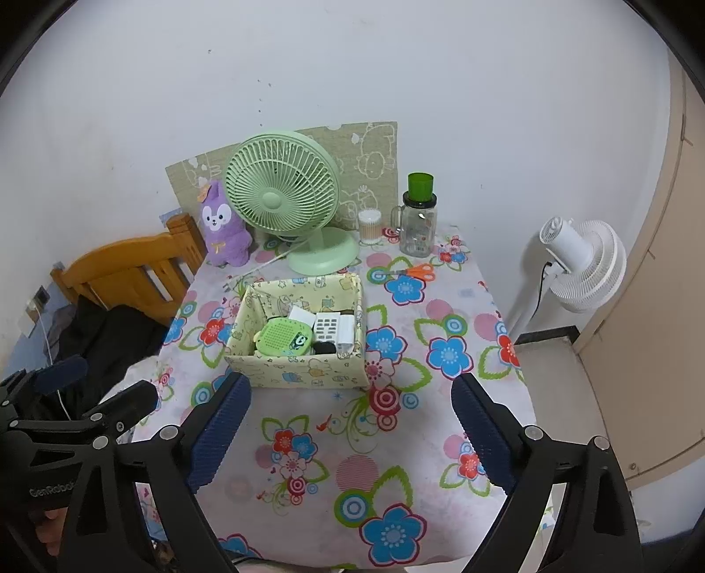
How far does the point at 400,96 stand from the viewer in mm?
461

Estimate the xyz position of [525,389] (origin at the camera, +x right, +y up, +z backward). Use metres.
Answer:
(0.287, -0.144, -0.363)

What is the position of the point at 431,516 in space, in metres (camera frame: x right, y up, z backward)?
(0.106, -0.281, -0.261)

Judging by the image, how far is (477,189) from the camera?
0.622 m

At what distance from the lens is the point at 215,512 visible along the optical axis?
0.274 metres

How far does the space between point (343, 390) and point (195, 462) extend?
35.6cm

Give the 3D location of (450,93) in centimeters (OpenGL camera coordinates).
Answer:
(22.4, 46.6, -44.4)

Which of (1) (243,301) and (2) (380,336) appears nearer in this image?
(1) (243,301)

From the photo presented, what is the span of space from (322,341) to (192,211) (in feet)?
1.806

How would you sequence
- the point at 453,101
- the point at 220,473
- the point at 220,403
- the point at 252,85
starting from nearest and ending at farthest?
1. the point at 220,403
2. the point at 220,473
3. the point at 252,85
4. the point at 453,101

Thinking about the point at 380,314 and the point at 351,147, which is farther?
the point at 351,147

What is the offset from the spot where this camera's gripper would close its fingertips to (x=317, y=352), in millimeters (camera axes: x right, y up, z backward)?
(-53, -44, -294)

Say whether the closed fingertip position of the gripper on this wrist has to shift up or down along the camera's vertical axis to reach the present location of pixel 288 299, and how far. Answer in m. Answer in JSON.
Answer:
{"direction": "up", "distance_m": 0.039}

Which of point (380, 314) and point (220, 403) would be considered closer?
point (220, 403)

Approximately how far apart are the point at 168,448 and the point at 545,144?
86.5 centimetres

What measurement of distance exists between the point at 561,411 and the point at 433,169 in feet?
3.992

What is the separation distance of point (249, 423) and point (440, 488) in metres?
0.301

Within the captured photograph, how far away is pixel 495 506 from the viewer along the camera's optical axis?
251mm

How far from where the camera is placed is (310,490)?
0.997ft

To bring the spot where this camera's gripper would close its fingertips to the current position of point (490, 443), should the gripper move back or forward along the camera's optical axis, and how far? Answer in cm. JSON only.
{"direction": "back", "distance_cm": 5.3}

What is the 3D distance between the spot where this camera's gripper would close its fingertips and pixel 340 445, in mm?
276

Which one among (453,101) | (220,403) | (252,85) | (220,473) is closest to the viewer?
(220,403)

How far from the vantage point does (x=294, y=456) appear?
0.341 m

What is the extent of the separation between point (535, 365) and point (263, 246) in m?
1.329

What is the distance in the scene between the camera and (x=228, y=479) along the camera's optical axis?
314mm

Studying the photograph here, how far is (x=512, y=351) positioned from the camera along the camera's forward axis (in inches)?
16.33

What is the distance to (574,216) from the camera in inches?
25.33
